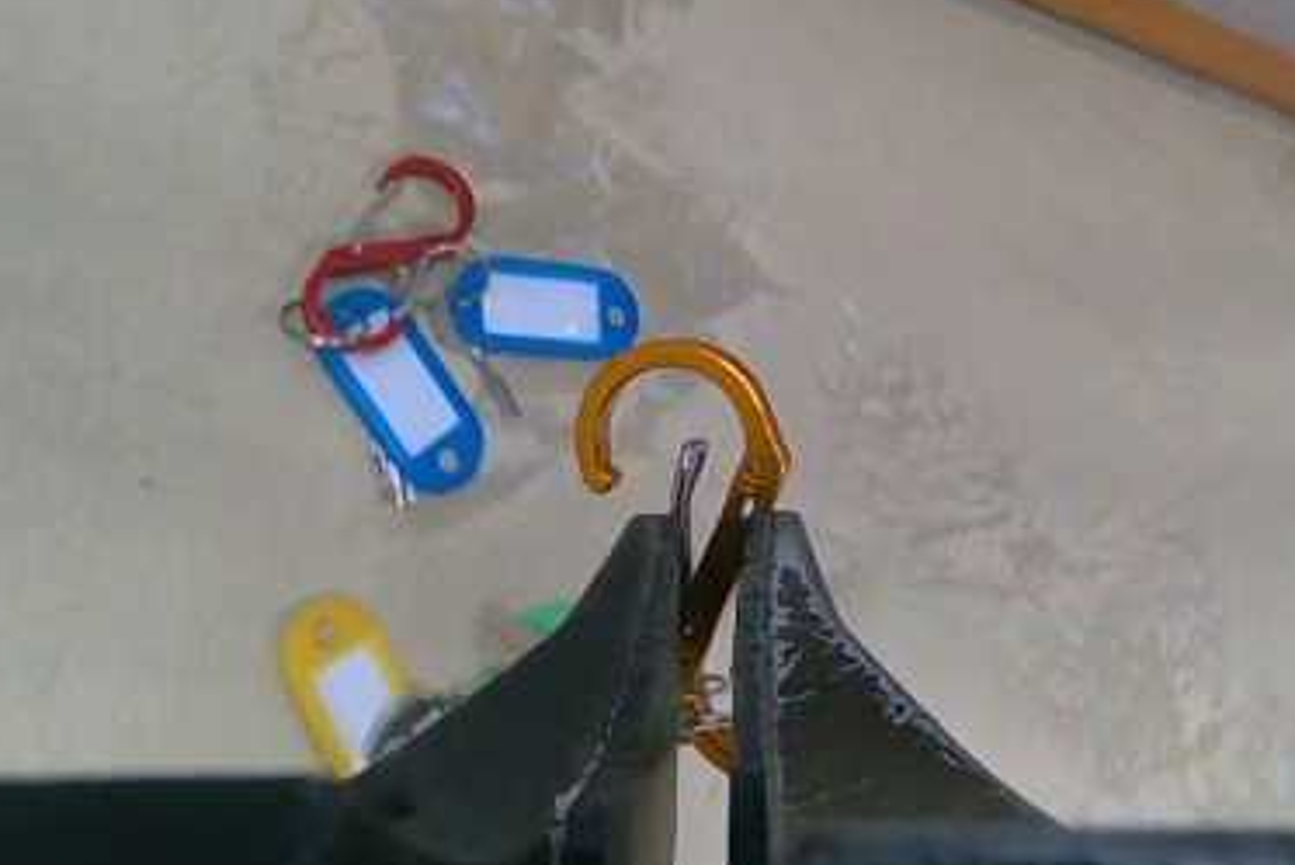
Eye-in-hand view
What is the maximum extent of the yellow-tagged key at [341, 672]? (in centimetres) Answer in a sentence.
Tip to tip, the yellow-tagged key at [341, 672] measures about 3.0 cm.
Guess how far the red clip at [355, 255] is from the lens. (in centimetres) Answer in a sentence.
The distance between the lens and the red clip at [355, 255] is 28.6 cm.
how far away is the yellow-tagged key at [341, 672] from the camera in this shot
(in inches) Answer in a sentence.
From the viewpoint of this photo, the yellow-tagged key at [341, 672] is 10.7 in away.
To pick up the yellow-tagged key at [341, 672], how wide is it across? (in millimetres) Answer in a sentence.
A grasp on the yellow-tagged key at [341, 672] requires a jaw opening of about 21 mm.
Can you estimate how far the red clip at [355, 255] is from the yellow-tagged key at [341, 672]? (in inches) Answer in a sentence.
The real-world distance between the yellow-tagged key at [341, 672] and the red clip at [355, 255] is approximately 3.4 in.
